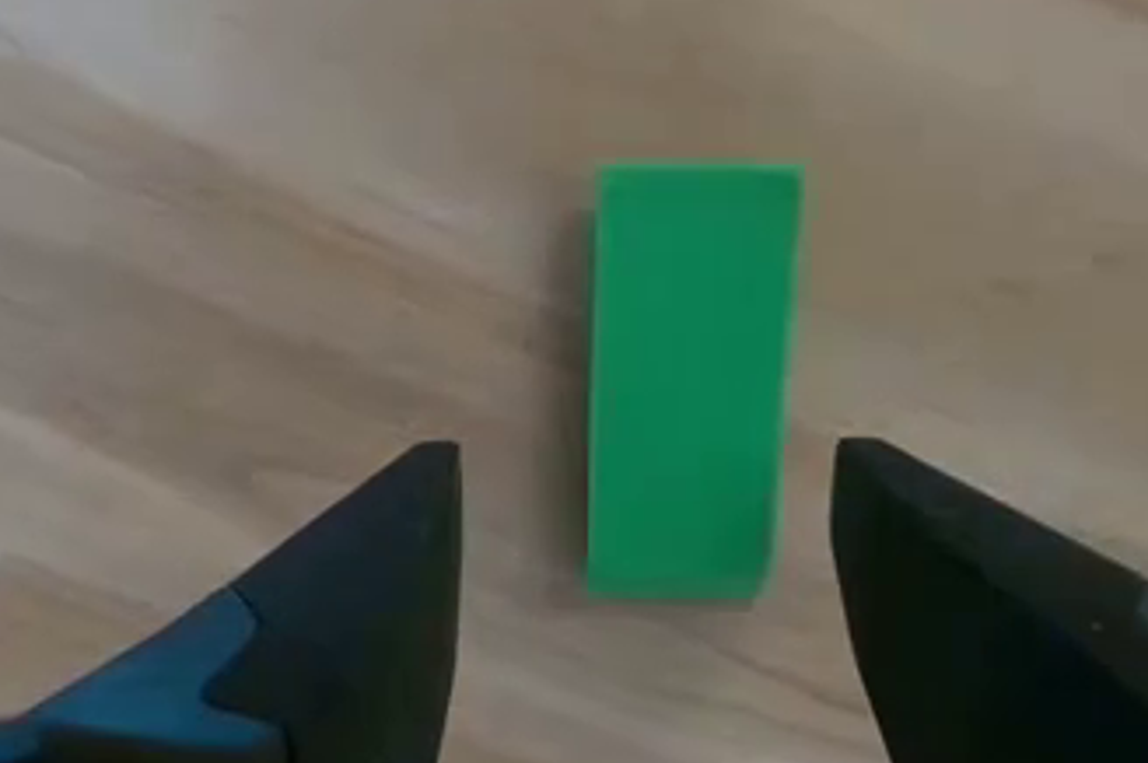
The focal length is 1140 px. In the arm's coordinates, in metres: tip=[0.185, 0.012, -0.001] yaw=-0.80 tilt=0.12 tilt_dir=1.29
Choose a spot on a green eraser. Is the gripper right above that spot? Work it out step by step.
Green eraser: at (698, 218)
Spot straight below the gripper: (664, 485)
Gap right in the image ≈ 0.002 m
Gap up in the image ≈ 0.025 m
Image right, in the arm's axes = (cos(yaw), sin(yaw)) = (cos(-0.80), sin(-0.80)) = (0.697, -0.717)
Image up, in the arm's axes = (-sin(yaw), cos(yaw)) = (0.717, 0.697)
Move = gap right × image right + gap up × image up = 0.002 × (0.697, -0.717) + 0.025 × (0.717, 0.697) = (0.019, 0.016) m
Target = tip + move = (0.185, 0.012) + (0.019, 0.016) = (0.204, 0.028) m
Length of the move = √(0.019² + 0.016²) = 0.025 m
Lined up (within 0.02 m)? 0.025 ≥ 0.02, so no
